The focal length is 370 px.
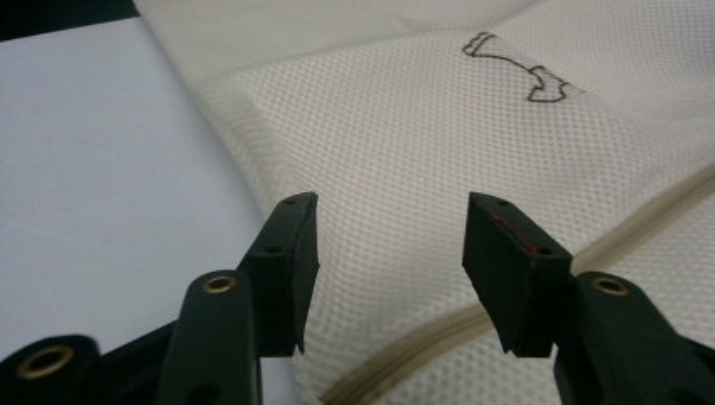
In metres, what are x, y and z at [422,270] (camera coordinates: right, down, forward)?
(0.027, 0.029, 0.154)

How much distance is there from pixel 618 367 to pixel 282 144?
16.6 centimetres

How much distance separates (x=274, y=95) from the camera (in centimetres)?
20.7

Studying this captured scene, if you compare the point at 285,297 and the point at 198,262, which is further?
the point at 198,262

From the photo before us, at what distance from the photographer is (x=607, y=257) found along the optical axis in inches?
6.33

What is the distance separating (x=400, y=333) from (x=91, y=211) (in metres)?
0.15

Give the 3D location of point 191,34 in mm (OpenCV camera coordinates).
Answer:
(-124, -126, 272)

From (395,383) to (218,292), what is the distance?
0.239ft

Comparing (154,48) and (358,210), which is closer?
(358,210)

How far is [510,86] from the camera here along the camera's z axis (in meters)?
0.22

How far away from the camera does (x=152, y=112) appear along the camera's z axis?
22.1 centimetres

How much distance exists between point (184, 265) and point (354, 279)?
74 millimetres

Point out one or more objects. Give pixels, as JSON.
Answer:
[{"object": "mesh", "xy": [397, 152]}]

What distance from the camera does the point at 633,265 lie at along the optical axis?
16.0 cm

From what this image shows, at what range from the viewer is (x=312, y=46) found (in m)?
0.27

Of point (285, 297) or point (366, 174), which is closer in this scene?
point (285, 297)

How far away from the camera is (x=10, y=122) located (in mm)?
215

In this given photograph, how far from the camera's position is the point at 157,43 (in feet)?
0.89
